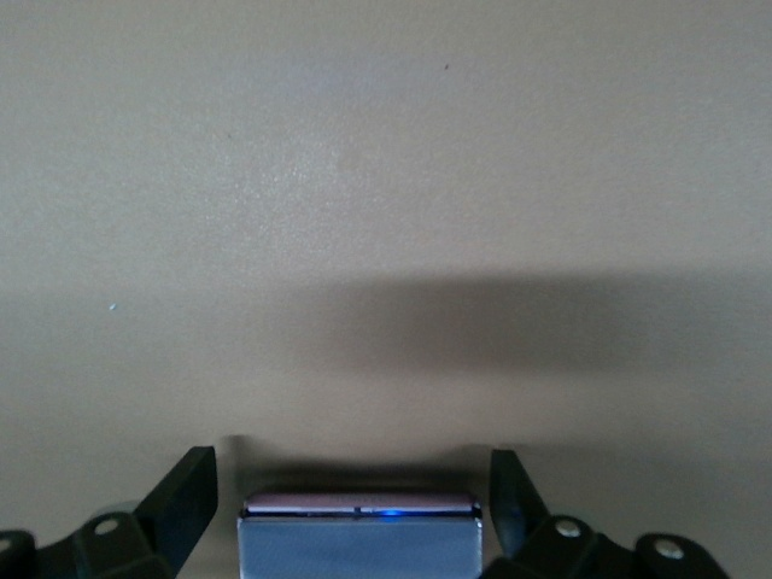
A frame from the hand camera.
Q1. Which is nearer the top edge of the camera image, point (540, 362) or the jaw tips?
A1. point (540, 362)

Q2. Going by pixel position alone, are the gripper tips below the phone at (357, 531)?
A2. no

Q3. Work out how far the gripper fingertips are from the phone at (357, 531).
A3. about 29 mm

